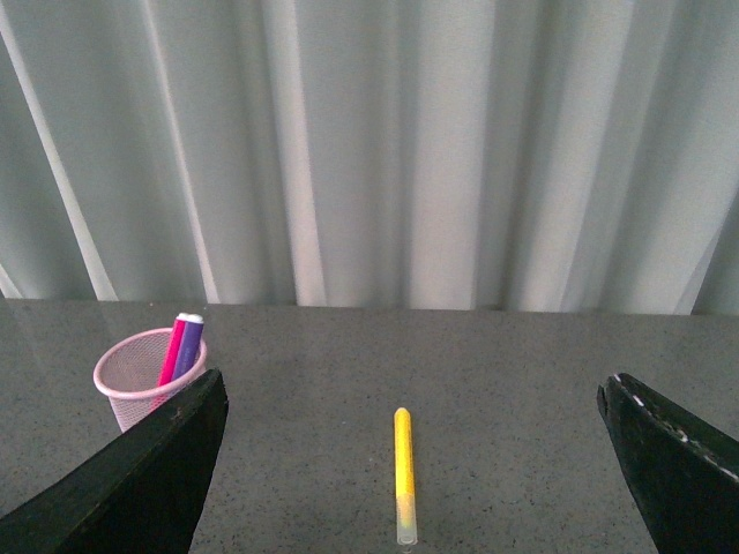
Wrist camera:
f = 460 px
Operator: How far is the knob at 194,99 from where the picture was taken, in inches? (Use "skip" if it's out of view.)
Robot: skip
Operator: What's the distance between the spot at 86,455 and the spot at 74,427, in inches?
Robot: Around 1.8 inches.
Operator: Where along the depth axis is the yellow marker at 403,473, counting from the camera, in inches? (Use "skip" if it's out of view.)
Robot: Around 15.4 inches.
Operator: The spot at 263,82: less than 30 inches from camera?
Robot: Yes.
